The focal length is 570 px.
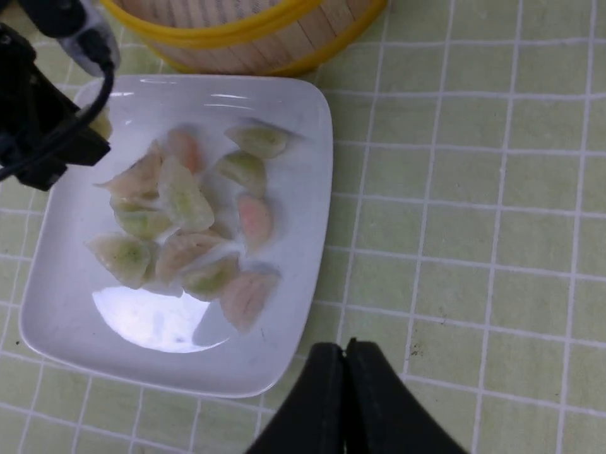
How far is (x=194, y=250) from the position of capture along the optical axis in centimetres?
42.6

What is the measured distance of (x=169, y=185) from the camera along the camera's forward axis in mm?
431

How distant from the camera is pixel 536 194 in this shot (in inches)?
14.57

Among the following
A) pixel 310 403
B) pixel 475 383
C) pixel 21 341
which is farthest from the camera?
pixel 21 341

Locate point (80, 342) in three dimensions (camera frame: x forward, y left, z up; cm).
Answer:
(45.4, 17.3, -9.0)

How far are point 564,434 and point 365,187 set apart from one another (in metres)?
0.203

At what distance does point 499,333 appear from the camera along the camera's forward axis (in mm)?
359

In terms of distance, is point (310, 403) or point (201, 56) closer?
point (310, 403)

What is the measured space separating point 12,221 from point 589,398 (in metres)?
0.472

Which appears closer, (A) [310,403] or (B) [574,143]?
(A) [310,403]

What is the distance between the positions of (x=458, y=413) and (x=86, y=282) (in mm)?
302

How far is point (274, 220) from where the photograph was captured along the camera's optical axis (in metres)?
0.424

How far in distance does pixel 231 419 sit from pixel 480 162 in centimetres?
25.0

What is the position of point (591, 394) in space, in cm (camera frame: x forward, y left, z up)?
(33.4, -17.1, -10.0)

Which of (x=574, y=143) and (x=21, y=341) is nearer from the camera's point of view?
(x=574, y=143)

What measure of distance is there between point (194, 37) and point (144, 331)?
0.720ft

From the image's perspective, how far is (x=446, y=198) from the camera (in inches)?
15.35

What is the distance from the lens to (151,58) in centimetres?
50.5

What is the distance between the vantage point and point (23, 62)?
13.26 inches

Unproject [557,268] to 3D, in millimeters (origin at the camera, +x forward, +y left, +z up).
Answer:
(356, -160, -26)

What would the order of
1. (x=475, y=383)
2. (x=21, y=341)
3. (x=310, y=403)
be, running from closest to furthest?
(x=310, y=403) < (x=475, y=383) < (x=21, y=341)

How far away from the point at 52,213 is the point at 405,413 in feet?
1.488

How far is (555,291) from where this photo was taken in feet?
1.160
